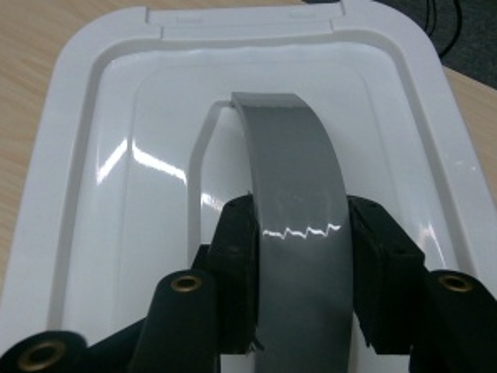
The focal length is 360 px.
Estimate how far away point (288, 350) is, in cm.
8.5
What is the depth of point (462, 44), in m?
1.084
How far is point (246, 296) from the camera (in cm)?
7.4
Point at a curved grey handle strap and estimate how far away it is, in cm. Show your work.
Position in the image: (297, 179)
Endpoints: (260, 249), (351, 242)
Span in pixels = √((351 − 260)² + (249 − 242)²) = 91 px
Real span ≈ 2.2 cm
Depth = focal length × real span / span in pixels = 360 × 2.2 / 91 = 8.7 cm
